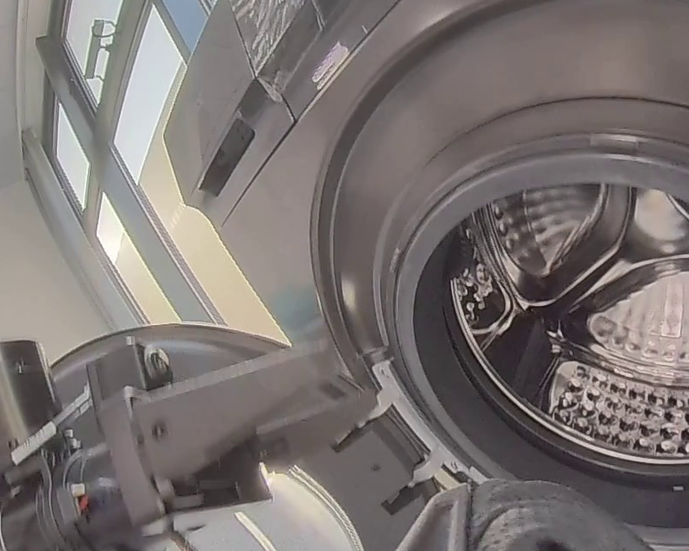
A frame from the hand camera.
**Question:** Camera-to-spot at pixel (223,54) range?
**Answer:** The depth is 31.4 cm.

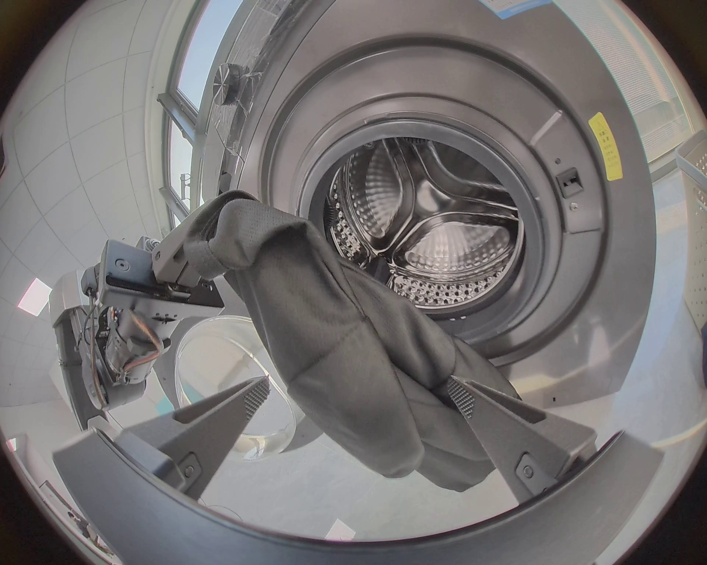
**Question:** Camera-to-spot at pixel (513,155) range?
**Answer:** The depth is 10.8 cm.

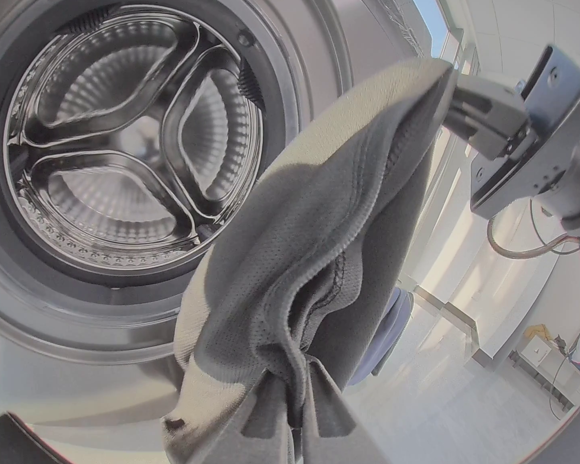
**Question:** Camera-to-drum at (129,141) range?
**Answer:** The depth is 31.8 cm.

